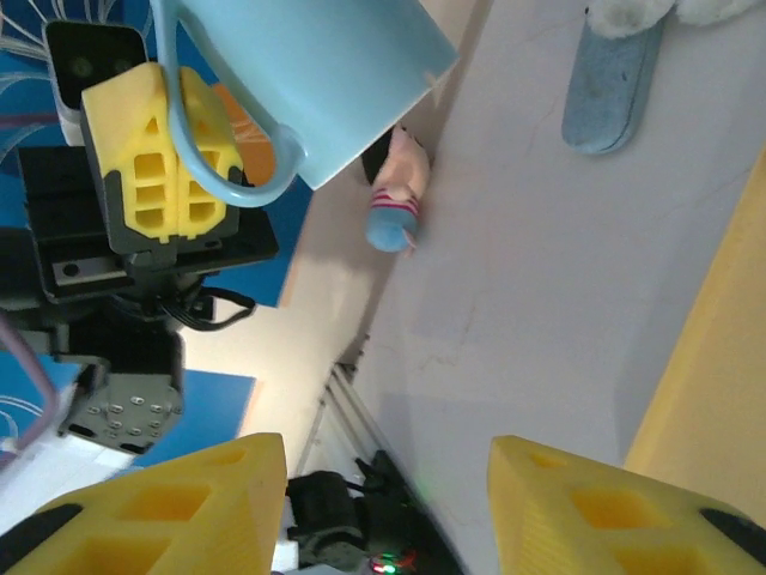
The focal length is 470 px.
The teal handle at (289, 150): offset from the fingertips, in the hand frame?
Left: 36 mm, up: 40 mm, forward: 109 mm.

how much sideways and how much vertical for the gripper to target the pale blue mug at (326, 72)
Left: 21 mm, up: 66 mm.

